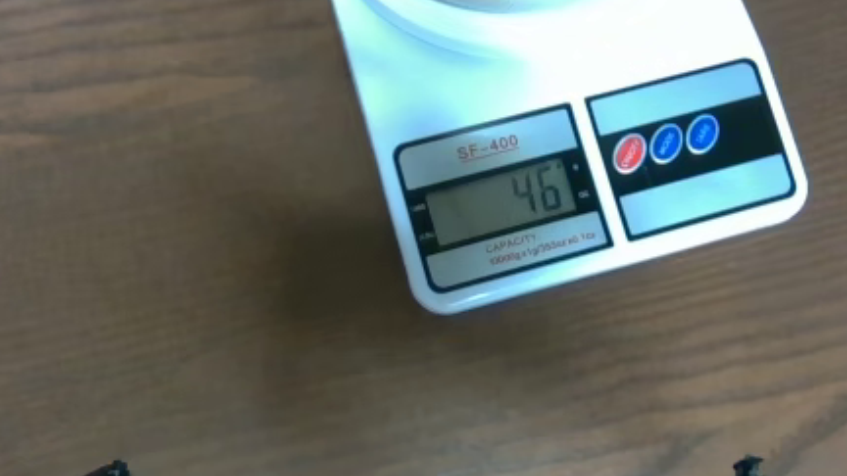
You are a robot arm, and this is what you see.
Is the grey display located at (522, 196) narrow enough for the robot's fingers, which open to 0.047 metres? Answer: Yes
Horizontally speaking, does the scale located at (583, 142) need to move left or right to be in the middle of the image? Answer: Left
